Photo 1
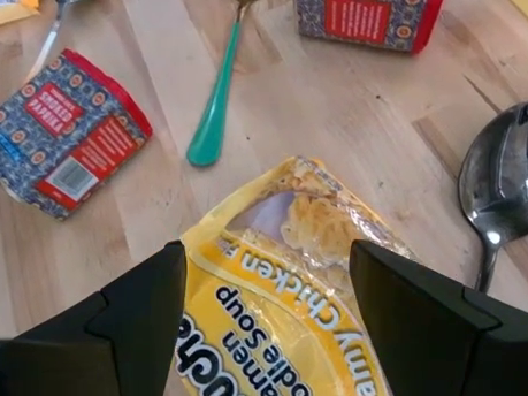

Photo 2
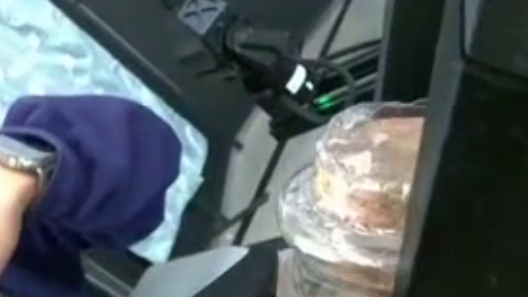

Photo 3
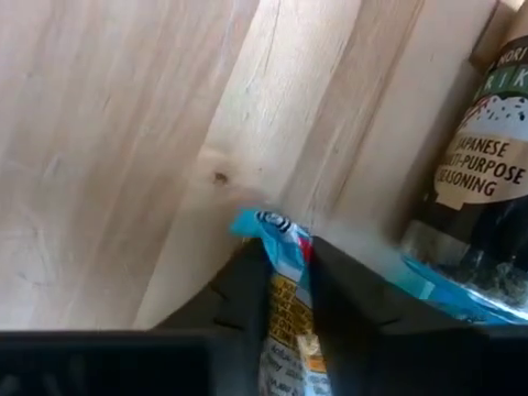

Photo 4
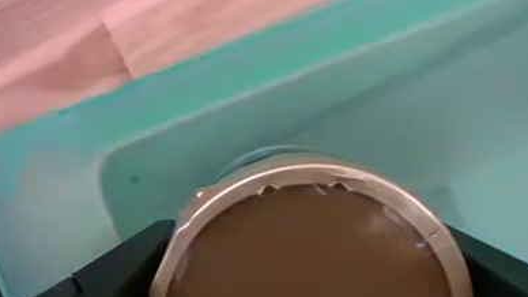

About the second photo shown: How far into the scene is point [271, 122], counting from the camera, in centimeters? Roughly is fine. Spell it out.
seventy-two centimetres

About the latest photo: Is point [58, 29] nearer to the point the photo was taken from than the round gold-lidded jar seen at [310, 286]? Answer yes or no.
no

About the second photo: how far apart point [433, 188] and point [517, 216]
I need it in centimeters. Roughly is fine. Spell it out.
one centimetre

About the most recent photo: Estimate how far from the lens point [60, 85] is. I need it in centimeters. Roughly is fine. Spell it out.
twenty centimetres

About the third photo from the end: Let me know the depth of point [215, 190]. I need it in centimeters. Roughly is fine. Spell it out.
two hundred eighty-seven centimetres

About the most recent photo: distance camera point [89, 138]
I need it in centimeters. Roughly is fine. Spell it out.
twenty centimetres

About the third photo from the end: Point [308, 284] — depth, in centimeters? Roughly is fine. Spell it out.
nine centimetres

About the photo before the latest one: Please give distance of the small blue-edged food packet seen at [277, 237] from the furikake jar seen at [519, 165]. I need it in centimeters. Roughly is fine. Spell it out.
eight centimetres

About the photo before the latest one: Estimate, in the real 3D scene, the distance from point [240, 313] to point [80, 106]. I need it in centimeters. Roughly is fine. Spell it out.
six centimetres

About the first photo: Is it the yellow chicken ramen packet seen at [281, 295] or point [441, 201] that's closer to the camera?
the yellow chicken ramen packet seen at [281, 295]

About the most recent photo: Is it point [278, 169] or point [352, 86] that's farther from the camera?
point [352, 86]

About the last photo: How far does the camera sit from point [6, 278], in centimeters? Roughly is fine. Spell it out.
twenty centimetres

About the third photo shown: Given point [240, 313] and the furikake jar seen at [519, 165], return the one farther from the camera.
the furikake jar seen at [519, 165]

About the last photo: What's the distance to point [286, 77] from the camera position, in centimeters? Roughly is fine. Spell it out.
nineteen centimetres

